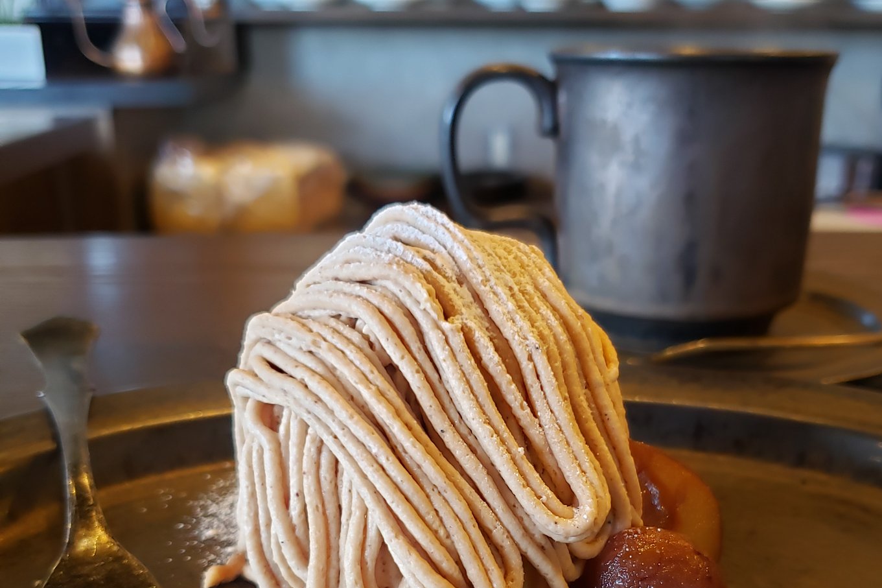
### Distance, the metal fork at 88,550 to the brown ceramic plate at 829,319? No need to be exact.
23 centimeters

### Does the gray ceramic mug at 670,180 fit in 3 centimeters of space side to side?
nope

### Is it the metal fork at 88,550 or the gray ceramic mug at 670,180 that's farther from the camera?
the gray ceramic mug

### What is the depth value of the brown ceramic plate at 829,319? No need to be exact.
42 centimeters

